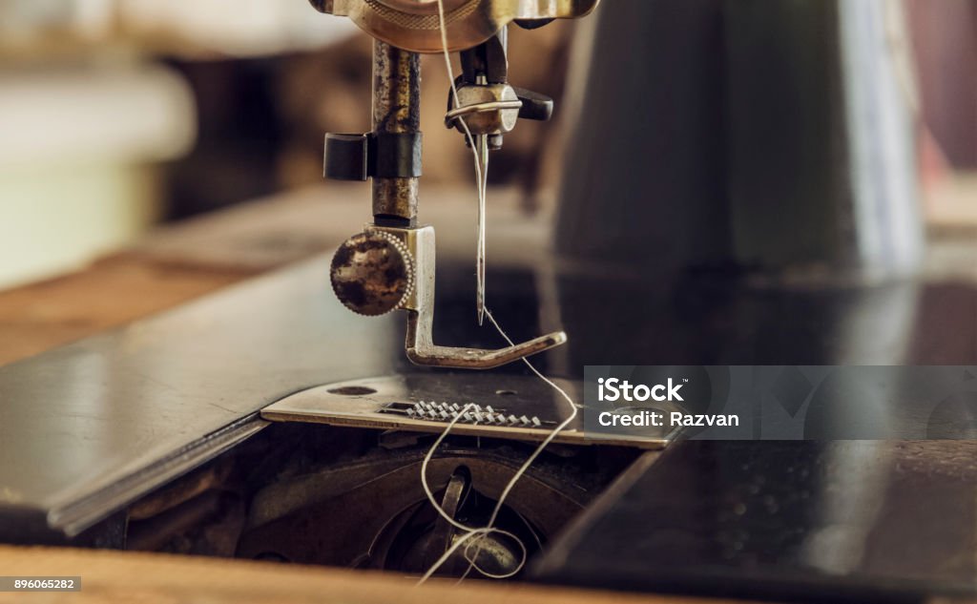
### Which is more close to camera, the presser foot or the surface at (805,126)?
the presser foot

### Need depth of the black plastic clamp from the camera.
~27.4 cm

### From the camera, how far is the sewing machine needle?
~27.4 cm

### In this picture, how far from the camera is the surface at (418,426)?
~27.9 cm

